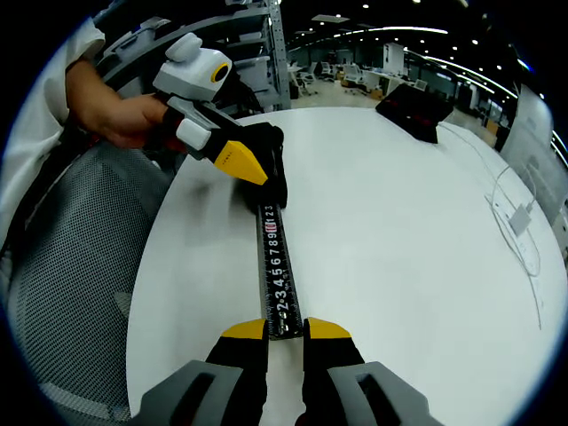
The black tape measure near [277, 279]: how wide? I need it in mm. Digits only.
22
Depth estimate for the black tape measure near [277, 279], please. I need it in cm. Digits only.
13.2
